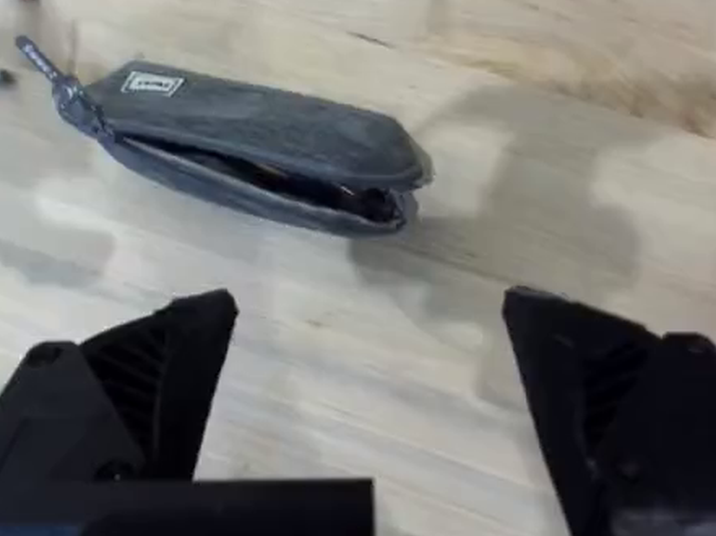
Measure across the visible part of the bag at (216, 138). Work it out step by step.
Real size ≈ 7.9 cm
Endpoints: (204, 196), (229, 82)
Size in pixels = sqrt((229 - 204)^2 + (196 - 82)^2) = 117 px
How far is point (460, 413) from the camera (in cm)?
45.4
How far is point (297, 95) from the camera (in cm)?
41.1
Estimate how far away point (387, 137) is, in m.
0.374
